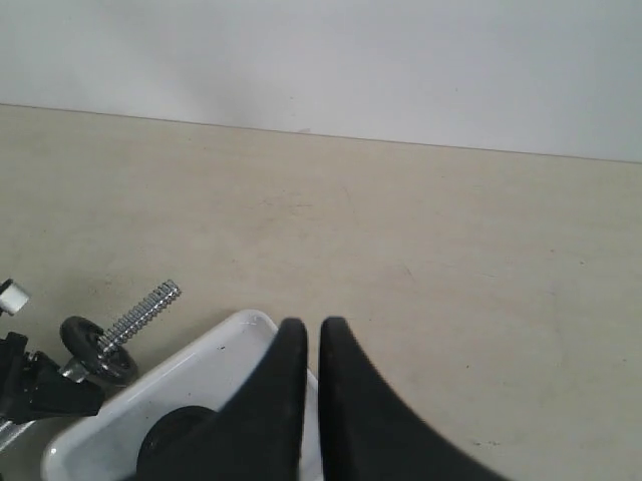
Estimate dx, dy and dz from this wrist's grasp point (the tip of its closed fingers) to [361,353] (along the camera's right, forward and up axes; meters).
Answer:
(0.009, -0.025, 0.006)

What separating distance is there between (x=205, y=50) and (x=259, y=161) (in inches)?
6.74

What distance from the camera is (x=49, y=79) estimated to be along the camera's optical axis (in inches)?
31.90

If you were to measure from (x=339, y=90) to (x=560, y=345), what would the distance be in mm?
414

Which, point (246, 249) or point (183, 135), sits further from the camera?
point (183, 135)

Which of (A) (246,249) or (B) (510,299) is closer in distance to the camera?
(B) (510,299)

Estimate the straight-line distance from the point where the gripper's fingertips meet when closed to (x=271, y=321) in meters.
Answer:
0.456

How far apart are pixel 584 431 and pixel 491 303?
15.0 centimetres

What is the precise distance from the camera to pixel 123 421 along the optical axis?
518 mm

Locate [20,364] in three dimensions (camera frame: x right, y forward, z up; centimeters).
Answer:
(-24.5, 40.9, -11.9)

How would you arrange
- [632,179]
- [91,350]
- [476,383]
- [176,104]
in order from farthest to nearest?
[176,104]
[632,179]
[476,383]
[91,350]

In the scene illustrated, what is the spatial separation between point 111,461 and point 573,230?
1.886 ft

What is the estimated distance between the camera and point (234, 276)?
2.036 feet

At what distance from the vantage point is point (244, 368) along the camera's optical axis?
54.2cm

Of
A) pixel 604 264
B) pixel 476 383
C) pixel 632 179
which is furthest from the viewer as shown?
pixel 632 179

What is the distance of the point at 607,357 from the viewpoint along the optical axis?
0.511 m

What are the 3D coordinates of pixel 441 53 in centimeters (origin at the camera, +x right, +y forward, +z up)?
(14.7, 59.9, 20.0)

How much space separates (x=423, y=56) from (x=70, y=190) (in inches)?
21.33

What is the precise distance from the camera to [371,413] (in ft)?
0.249

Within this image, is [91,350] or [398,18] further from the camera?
[398,18]

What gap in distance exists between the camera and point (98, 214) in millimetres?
709

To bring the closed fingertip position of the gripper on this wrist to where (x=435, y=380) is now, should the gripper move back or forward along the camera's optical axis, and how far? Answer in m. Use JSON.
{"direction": "forward", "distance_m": 0.394}

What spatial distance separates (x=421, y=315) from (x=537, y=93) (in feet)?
1.012

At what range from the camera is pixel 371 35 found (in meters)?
0.603

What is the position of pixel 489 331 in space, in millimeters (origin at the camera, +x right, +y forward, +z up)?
(184, 541, -122)

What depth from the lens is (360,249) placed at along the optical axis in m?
0.627

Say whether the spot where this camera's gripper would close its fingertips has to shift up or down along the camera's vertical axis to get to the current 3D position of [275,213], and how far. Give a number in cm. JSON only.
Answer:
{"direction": "up", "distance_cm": 4.0}
